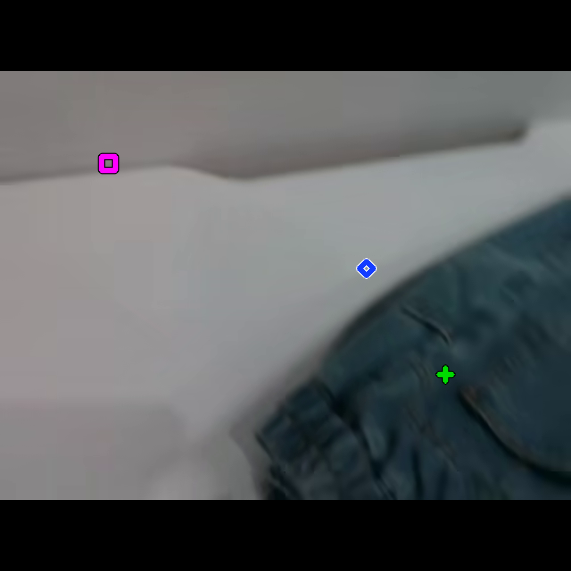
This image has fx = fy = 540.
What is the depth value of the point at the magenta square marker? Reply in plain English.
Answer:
The camera sees the point at the magenta square marker at a depth of 37 centimetres.
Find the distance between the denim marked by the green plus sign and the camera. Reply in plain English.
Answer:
The distance between the lens and the denim marked by the green plus sign is 34 centimetres.
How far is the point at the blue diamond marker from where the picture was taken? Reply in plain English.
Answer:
The camera sees the point at the blue diamond marker at a depth of 39 centimetres.
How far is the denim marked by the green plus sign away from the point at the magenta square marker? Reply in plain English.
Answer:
The direct distance between the denim marked by the green plus sign and the point at the magenta square marker works out to 26 centimetres.
